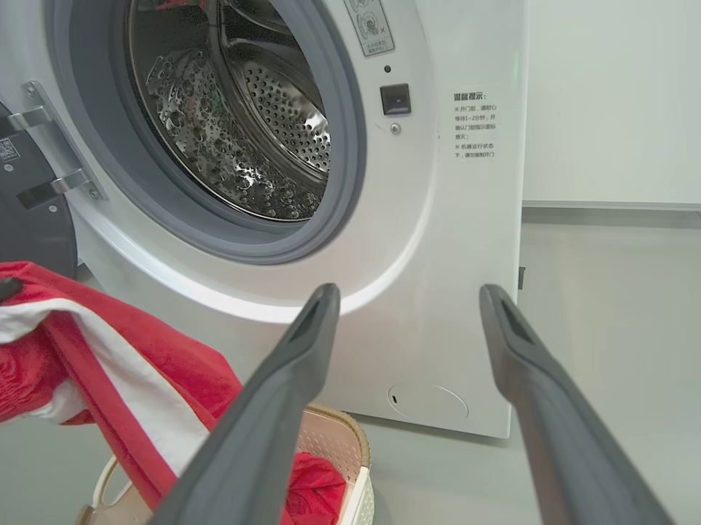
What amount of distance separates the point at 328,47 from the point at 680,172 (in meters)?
0.833

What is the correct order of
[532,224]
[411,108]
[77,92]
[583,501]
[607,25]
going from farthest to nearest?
[532,224] → [607,25] → [77,92] → [411,108] → [583,501]

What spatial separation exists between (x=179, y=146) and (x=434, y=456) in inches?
22.80

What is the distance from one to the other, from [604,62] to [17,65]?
86.2cm

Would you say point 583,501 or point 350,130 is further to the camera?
point 350,130

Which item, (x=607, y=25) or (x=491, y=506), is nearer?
(x=491, y=506)

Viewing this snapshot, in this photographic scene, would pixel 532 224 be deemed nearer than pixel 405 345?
No

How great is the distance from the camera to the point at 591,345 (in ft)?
1.826

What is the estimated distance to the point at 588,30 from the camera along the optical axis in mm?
598

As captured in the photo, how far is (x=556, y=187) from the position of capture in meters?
0.806

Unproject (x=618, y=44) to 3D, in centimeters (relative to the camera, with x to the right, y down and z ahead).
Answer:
(49.0, -40.3, 59.0)

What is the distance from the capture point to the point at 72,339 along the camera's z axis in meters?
0.228

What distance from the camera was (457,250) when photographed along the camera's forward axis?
29.4 cm

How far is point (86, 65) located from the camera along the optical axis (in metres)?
0.359

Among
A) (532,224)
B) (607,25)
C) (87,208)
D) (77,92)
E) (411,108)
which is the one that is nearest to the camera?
(411,108)

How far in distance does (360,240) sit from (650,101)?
2.295 feet

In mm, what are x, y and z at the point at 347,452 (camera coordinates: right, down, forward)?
(-3, 217, 411)

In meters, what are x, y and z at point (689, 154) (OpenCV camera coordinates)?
(0.697, -0.223, 0.647)

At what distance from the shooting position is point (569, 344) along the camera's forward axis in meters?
0.569

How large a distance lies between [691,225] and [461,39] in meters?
0.917

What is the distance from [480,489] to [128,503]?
0.402 m

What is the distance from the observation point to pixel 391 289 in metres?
0.347

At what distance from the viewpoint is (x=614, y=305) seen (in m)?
0.613
